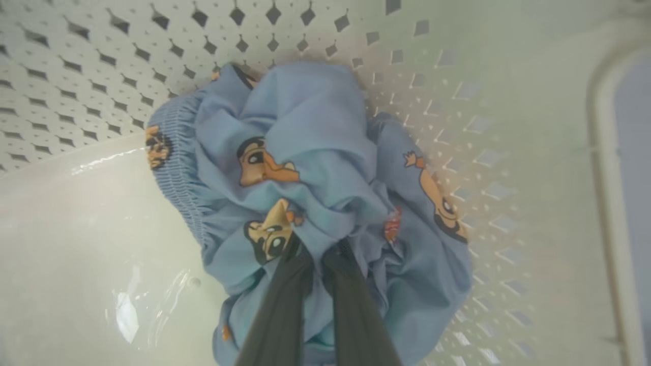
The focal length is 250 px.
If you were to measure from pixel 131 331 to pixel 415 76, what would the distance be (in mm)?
226

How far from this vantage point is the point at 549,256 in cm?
16.9

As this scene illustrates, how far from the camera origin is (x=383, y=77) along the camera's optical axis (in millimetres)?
153

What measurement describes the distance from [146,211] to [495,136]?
0.743 ft

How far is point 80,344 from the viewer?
12.7 centimetres

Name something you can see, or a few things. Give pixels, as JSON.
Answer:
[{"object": "blue clothes", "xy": [305, 132]}]

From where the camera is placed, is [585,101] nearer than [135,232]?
No

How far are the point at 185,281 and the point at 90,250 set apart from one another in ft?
0.175

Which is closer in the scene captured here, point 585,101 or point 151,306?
point 151,306

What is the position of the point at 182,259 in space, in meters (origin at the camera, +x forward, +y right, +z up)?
(0.142, -0.083, -0.048)

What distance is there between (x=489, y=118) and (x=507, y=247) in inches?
3.50

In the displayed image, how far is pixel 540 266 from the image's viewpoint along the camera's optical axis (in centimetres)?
16.8

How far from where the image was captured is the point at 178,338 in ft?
0.457

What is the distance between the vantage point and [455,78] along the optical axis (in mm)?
162

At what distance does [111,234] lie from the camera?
0.439 feet

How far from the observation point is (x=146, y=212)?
13.9 cm

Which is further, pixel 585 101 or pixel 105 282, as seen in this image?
pixel 585 101

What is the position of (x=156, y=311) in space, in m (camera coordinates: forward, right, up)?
(0.138, -0.097, -0.077)
